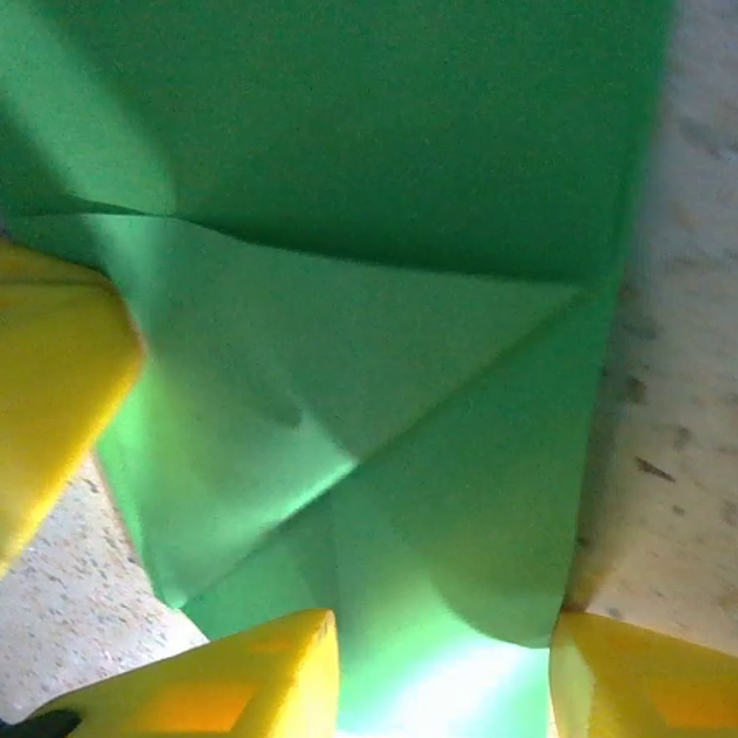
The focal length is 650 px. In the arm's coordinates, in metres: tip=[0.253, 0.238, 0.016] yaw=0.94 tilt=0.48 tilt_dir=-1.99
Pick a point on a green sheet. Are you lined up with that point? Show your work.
Green sheet: pixel (355, 210)
Where the gripper would land: (460, 613)
Offset right in the image: about -0.012 m
Offset up in the image: about 0.059 m
Image right, in the arm's axes = (cos(yaw), sin(yaw)) = (cos(0.94), sin(0.94)) = (0.590, 0.808)
Image up, in the arm's axes = (-sin(yaw), cos(yaw)) = (-0.808, 0.590)
Move = offset right * image right + offset up * image up = -0.012 * (0.590, 0.808) + 0.059 * (-0.808, 0.590) = (-0.055, 0.025) m
Target = tip + move = (0.253, 0.238) + (-0.055, 0.025) = (0.198, 0.263) m
Distance to move = sqrt((-0.055)^2 + 0.025^2) = 0.060 m
Lined up (within 0.02 m)? 0.060 >= 0.02, so no
